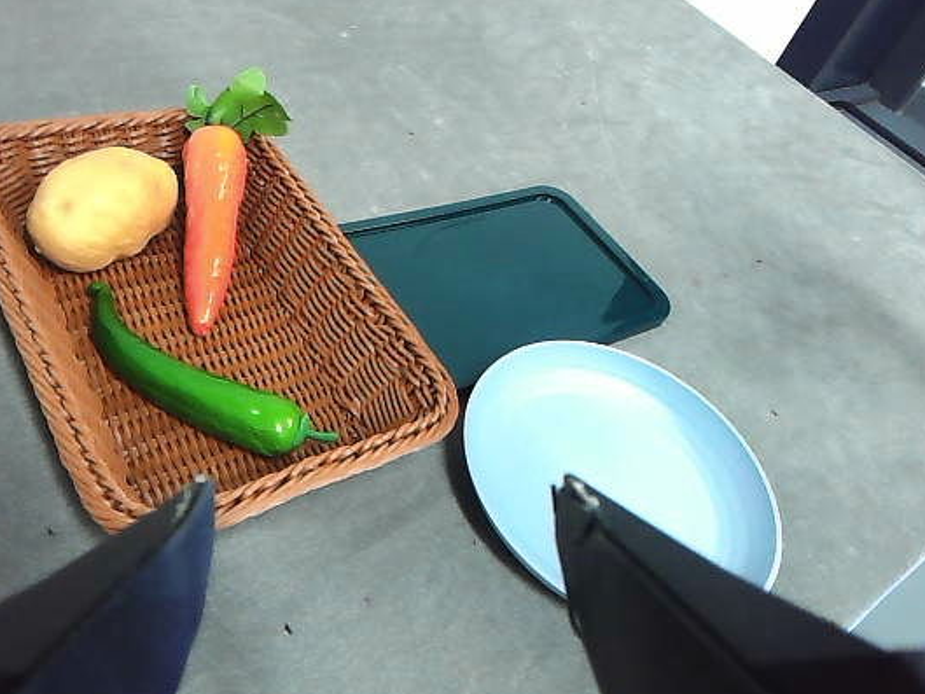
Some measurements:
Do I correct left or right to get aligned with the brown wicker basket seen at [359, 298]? left
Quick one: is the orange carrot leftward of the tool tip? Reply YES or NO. YES
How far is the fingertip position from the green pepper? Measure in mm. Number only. 297
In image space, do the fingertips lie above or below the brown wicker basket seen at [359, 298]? below
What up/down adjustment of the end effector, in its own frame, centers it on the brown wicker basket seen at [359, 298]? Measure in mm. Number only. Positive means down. 64
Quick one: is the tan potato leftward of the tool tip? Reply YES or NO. YES
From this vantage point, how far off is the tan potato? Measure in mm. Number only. 447
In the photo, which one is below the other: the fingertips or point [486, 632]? point [486, 632]
